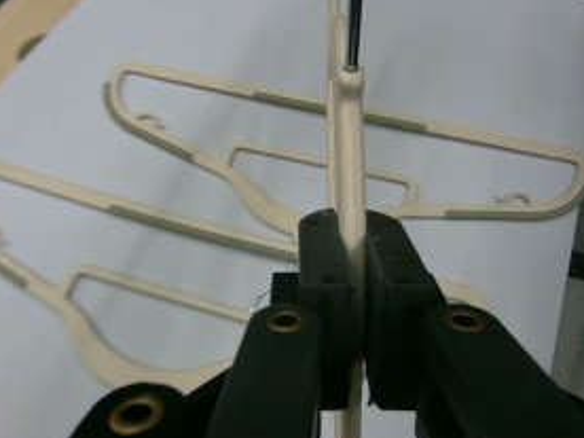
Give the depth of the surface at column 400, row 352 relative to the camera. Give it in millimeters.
80
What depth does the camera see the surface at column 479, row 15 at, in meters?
0.441
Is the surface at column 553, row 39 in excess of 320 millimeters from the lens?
Yep.
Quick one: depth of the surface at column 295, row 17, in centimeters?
44.6
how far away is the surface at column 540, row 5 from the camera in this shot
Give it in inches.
17.5
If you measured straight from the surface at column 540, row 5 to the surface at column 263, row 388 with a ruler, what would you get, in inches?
20.4
